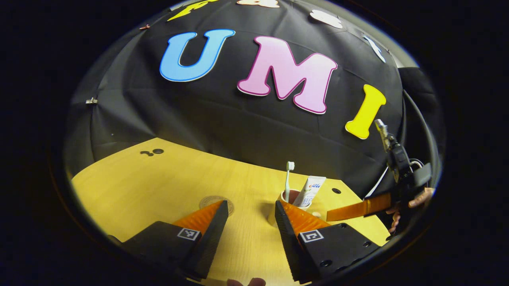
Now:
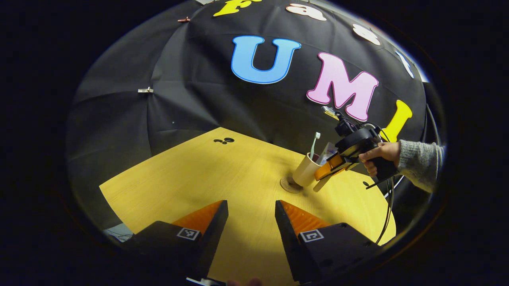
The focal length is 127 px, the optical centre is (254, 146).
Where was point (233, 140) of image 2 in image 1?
[162, 151]
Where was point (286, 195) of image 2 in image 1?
hidden
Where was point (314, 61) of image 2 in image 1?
[249, 47]
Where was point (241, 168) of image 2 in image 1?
[155, 184]
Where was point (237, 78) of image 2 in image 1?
[163, 79]
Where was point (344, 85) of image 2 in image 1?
[289, 70]
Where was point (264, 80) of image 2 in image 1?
[189, 76]
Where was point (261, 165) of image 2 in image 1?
[182, 180]
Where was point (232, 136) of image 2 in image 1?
[164, 146]
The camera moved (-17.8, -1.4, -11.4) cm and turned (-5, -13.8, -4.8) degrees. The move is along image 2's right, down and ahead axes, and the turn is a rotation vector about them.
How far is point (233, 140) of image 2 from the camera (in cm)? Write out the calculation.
Same point in image 1: (162, 151)
Lens distortion: too large to triangulate
Depth ≈ 66.7 cm
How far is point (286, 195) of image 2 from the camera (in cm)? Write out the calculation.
Same point in image 1: hidden, so can't triangulate
Depth ≈ 37.8 cm
